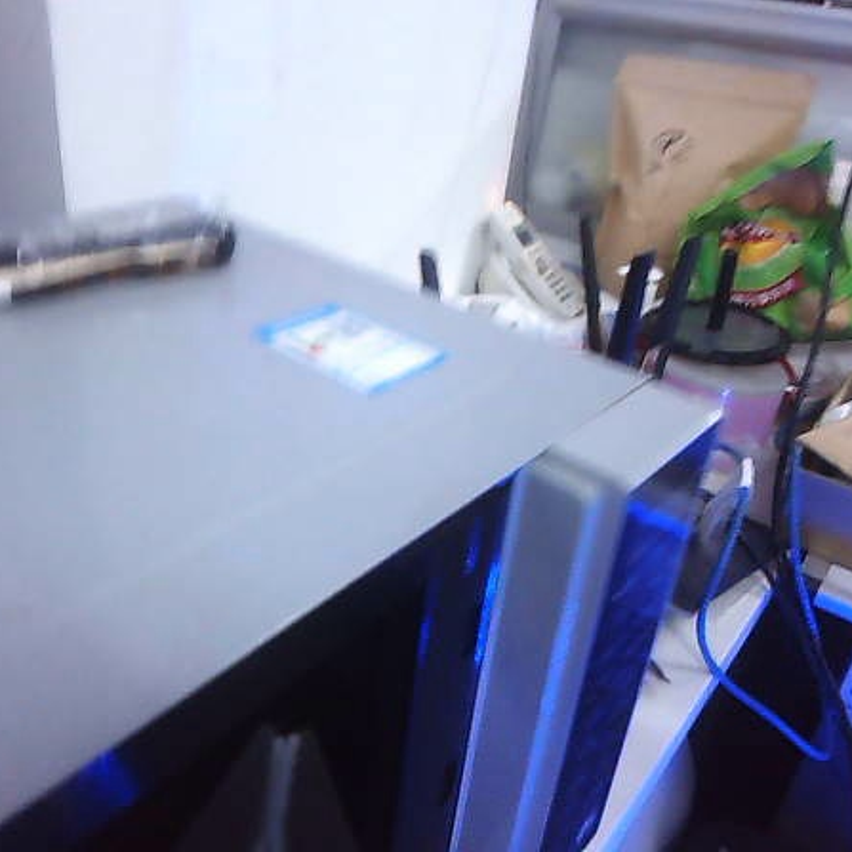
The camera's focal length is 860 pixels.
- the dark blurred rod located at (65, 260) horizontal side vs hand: Left
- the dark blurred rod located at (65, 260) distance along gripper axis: 276 mm
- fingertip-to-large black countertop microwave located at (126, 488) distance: 158 mm
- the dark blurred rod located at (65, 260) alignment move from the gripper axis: Left: 119 mm / down: 45 mm
